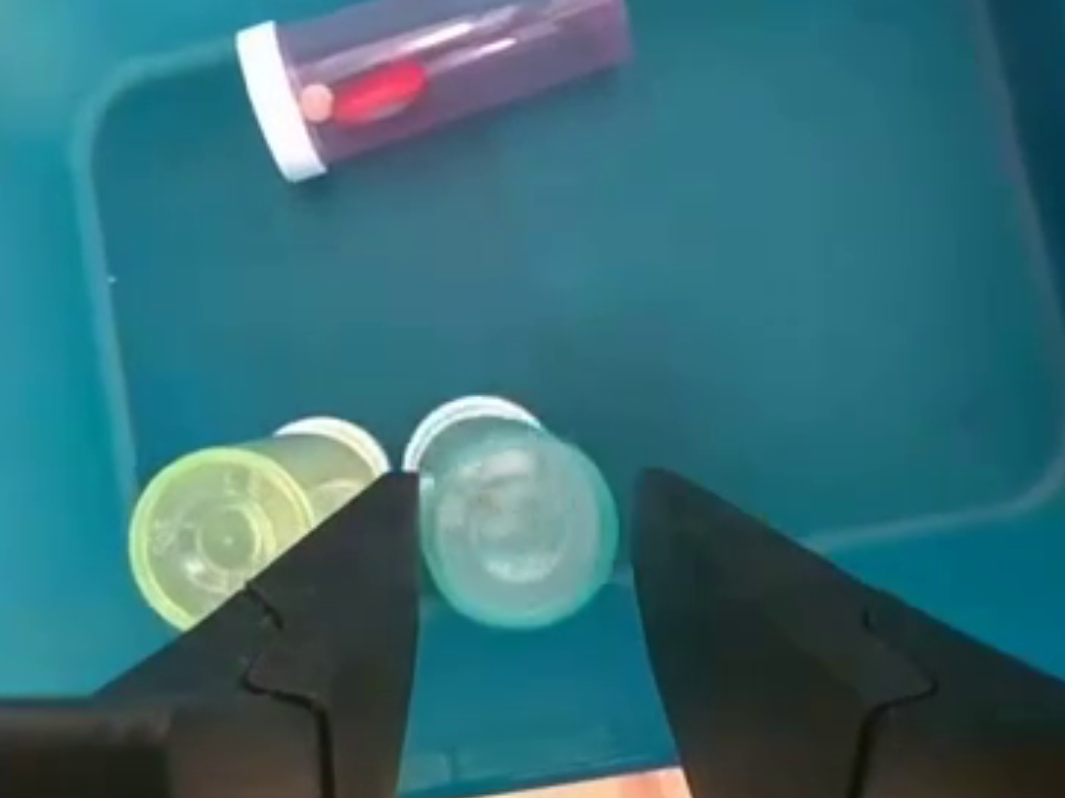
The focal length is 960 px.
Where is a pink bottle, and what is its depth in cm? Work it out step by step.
Location: (435, 51)
Edges: (254, 111), (627, 6)
Span in pixels = √((627 − 254)² + (111 − 6)²) = 387 px
True span ≈ 6.4 cm
Distance from the camera = focal length × true span ÷ span in pixels = 960 × 6.4 ÷ 387 = 15.9 cm
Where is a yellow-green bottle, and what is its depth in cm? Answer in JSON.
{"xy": [230, 529], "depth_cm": 11.2}
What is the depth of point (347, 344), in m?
0.17
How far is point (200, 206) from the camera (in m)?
0.18
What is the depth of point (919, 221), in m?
0.17
